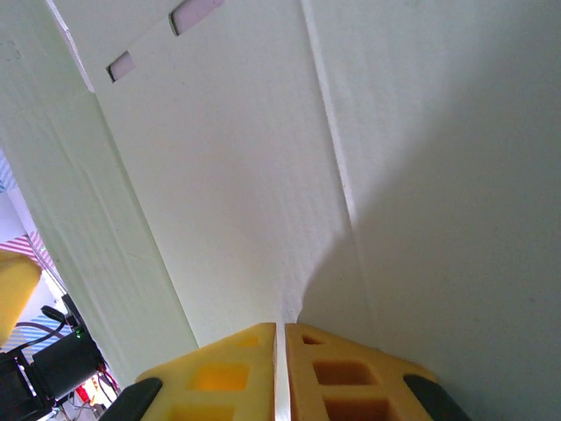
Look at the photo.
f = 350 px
The distance from the camera to the point at (x=120, y=190) comes out to 5.4 inches.
The point at (x=472, y=119) lies at roughly 1.6 inches from the camera.
Relative to the camera, the paper box @ (x=220, y=175) sits at a depth of 3.4 inches.
From the lens, the point at (x=248, y=233) is about 3.5 inches away.
Depth-wise, of the point at (x=147, y=66) and the point at (x=396, y=54), the nearer is the point at (x=396, y=54).
Between the point at (x=128, y=18) and the paper box @ (x=220, y=175), the distance is 1.9 inches.
